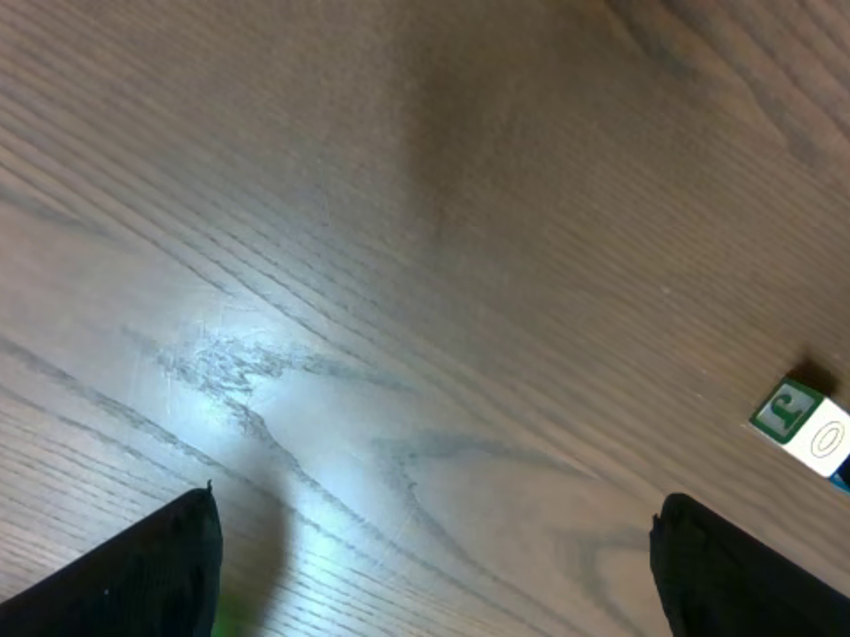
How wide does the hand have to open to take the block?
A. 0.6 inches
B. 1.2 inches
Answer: B
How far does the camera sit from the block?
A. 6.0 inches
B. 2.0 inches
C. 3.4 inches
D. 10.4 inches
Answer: D
